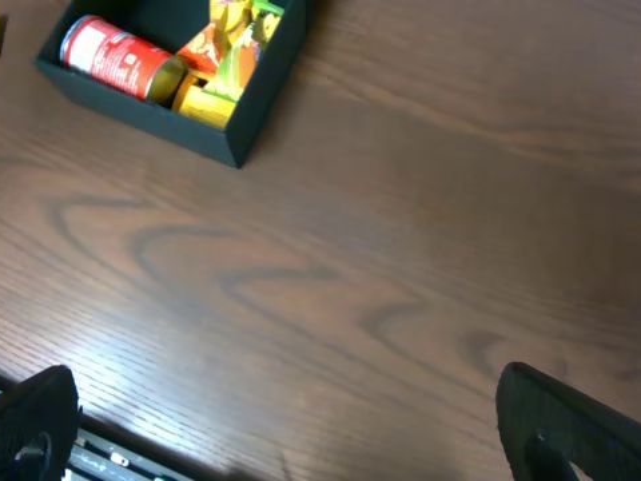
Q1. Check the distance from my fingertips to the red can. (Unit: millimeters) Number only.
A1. 399

